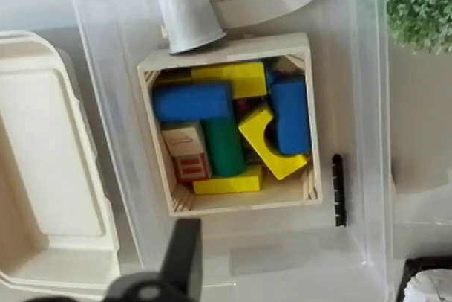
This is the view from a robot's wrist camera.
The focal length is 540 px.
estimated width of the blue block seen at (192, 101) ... 1.2 in
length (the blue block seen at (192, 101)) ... 2.4 in
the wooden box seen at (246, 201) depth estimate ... 18.8 in
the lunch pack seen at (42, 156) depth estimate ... 20.0 in
